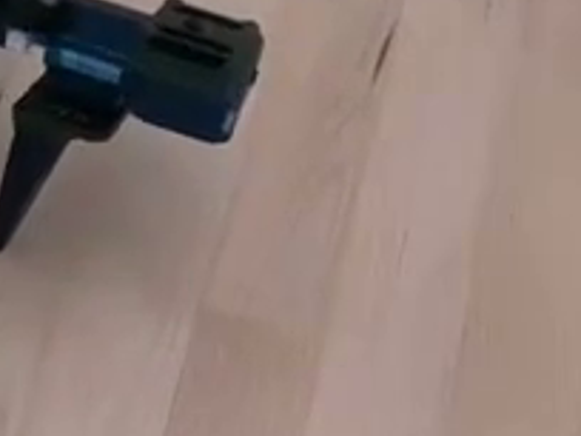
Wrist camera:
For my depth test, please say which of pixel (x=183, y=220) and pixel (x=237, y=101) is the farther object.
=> Pixel (x=183, y=220).
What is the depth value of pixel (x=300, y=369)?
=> 330 mm.
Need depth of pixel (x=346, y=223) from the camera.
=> 358 mm.
